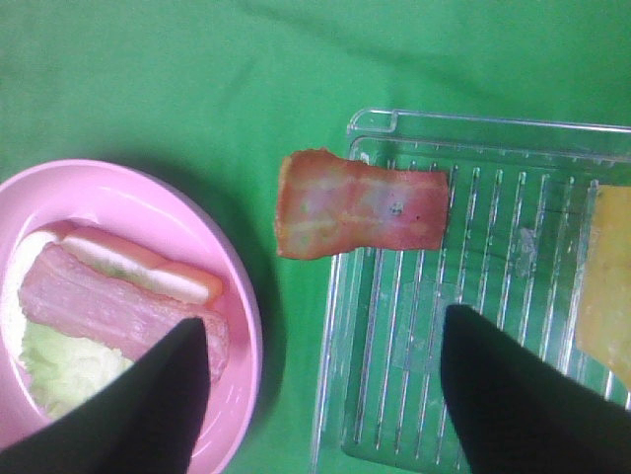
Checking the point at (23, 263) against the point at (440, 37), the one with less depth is the point at (440, 37).
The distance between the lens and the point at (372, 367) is 275 mm.
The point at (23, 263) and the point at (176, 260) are 93 mm apart.
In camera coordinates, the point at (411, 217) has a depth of 259 mm.
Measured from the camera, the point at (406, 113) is 259 mm away.
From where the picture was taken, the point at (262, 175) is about 284 mm away.
